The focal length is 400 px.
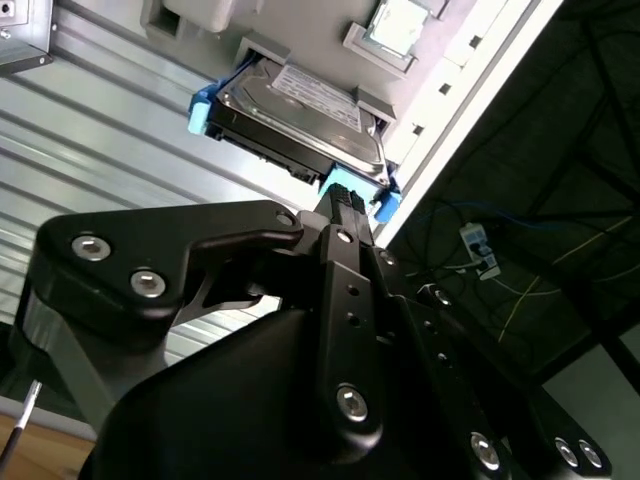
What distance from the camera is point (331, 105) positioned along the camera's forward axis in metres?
0.264

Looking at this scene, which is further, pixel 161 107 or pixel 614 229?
pixel 614 229

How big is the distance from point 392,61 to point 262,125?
160mm

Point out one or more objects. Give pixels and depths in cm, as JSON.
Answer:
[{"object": "disk", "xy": [301, 114], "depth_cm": 22.3}]

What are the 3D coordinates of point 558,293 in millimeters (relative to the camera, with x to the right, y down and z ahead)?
(890, 205, 1455)

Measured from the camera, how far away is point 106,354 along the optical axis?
68 mm

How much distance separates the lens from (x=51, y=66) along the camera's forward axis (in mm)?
338

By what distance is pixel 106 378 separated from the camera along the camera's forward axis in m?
0.064

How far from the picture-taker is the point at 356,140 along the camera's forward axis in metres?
0.230

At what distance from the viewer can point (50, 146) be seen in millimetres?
379

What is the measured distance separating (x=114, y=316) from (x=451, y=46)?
32.7cm

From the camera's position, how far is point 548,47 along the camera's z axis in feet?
3.426

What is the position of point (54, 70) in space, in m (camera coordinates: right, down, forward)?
(-0.230, -0.146, 0.340)

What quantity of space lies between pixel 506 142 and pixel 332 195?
3.930 ft

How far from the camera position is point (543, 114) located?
1.134 m

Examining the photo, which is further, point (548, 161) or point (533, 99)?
point (548, 161)

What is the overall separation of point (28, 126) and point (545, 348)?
1815mm

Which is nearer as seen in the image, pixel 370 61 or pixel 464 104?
pixel 370 61
